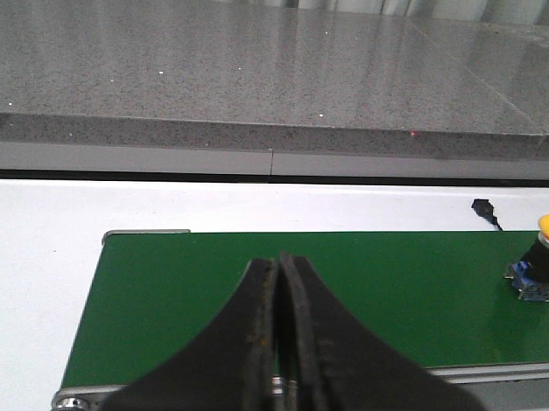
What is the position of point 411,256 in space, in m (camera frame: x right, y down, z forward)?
(0.132, 0.049, 0.417)

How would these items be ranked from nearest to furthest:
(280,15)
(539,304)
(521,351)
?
1. (521,351)
2. (539,304)
3. (280,15)

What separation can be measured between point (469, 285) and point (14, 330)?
412 mm

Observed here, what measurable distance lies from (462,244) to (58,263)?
0.420 metres

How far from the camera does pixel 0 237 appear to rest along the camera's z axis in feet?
1.584

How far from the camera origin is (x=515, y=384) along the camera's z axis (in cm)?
34.1

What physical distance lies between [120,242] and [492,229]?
0.464 meters

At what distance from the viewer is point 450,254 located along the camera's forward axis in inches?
16.74

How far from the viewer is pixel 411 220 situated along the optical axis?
0.572m

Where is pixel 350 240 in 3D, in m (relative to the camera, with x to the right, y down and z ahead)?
(0.076, 0.035, 0.428)

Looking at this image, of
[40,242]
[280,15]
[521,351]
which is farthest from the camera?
[280,15]

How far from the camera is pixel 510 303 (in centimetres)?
38.1

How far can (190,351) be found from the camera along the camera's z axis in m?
0.069

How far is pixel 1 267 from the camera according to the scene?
17.68 inches

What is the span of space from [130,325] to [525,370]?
305mm

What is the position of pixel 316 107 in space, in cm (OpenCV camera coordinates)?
(6.0, -13.8, 60.3)

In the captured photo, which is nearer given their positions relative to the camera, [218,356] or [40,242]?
[218,356]

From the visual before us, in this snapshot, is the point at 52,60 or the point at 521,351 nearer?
the point at 521,351

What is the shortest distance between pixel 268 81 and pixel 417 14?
0.685 meters

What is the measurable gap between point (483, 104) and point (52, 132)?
618mm

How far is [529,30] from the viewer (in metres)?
1.097

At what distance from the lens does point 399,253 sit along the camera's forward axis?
0.420 meters
